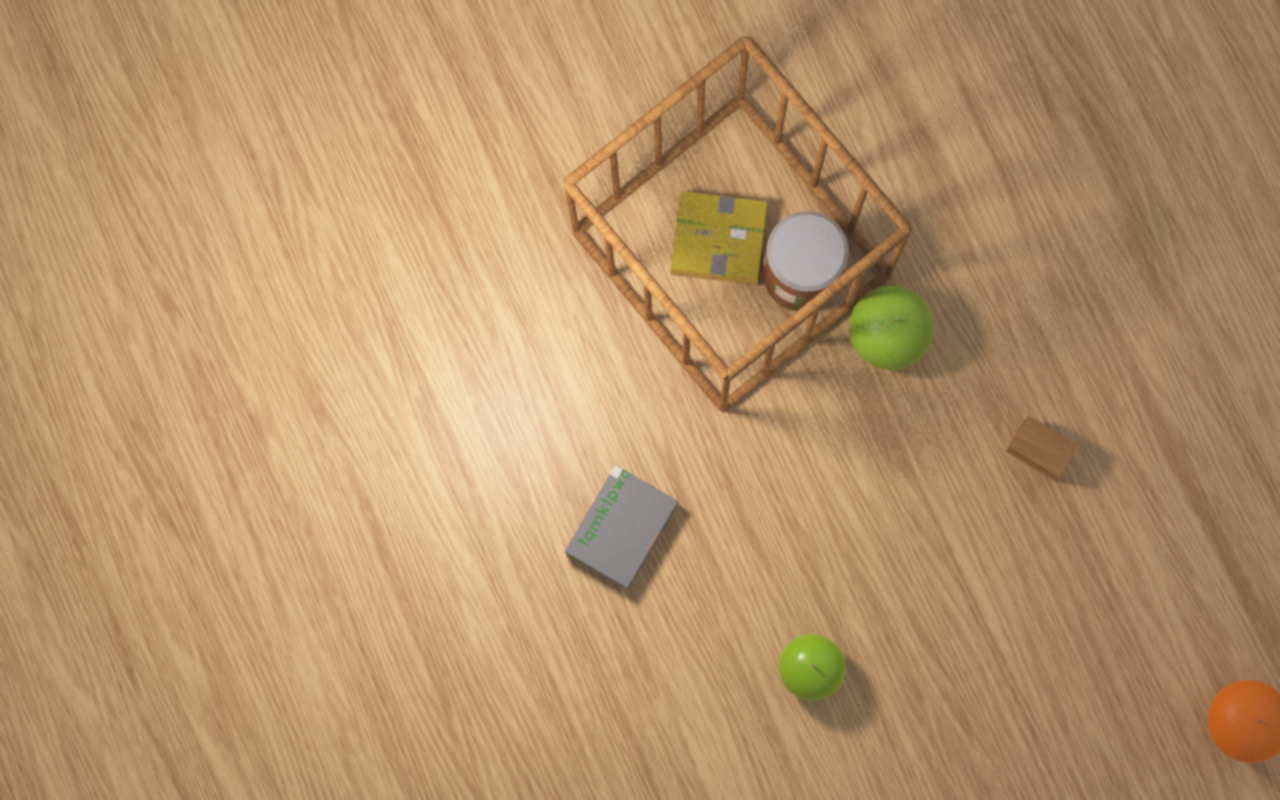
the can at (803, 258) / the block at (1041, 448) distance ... 0.29 m
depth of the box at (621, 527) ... 2.21 m
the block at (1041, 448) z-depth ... 2.21 m
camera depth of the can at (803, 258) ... 2.16 m
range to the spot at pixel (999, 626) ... 2.22 m
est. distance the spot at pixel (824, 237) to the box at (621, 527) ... 0.33 m
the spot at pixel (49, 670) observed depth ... 2.23 m
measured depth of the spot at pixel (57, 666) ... 2.23 m
